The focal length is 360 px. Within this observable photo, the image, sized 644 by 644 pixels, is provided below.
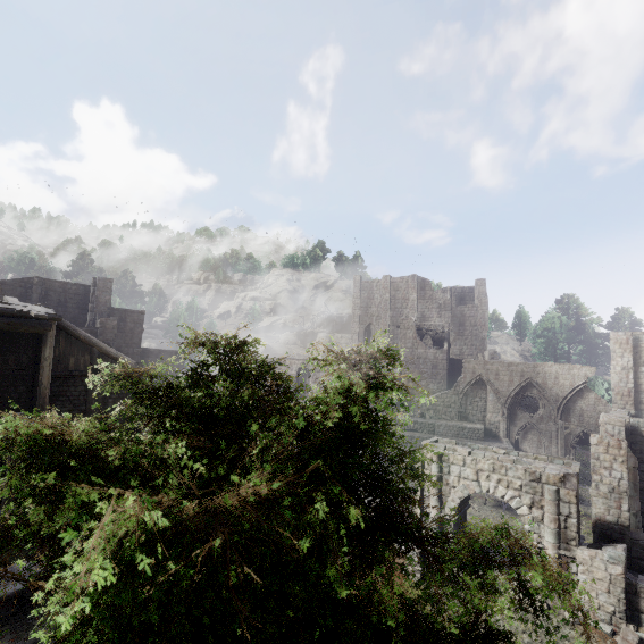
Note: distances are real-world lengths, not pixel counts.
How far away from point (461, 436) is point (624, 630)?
64.4 ft

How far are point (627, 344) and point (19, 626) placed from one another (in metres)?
37.9

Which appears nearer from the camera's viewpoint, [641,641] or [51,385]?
[641,641]

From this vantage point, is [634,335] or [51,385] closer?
[51,385]

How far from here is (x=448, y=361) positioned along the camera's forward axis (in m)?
48.4

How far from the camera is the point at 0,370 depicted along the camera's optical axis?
16.1 m

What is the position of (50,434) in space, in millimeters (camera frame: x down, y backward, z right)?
(1478, -4692, -3567)

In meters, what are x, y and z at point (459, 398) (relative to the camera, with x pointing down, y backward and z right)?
(7.35, -35.65, 13.32)

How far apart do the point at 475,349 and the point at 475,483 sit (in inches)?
1613

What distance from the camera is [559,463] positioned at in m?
16.0

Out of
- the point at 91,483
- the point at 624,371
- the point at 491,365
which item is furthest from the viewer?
the point at 491,365

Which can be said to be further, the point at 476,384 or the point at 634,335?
the point at 476,384

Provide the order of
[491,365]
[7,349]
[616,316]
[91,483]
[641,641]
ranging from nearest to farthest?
[91,483], [641,641], [7,349], [491,365], [616,316]

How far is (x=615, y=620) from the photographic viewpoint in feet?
41.9

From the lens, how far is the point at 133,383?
7308 millimetres

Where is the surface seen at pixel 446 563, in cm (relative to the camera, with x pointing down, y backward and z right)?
(265, -404, 137)

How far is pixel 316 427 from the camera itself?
433 centimetres

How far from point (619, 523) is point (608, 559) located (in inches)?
186

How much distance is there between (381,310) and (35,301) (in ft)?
148

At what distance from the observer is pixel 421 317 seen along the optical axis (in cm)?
5726

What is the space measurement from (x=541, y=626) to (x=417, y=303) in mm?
55549

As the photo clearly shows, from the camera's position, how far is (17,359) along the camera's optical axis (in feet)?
54.6

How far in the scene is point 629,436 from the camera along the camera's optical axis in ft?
68.0
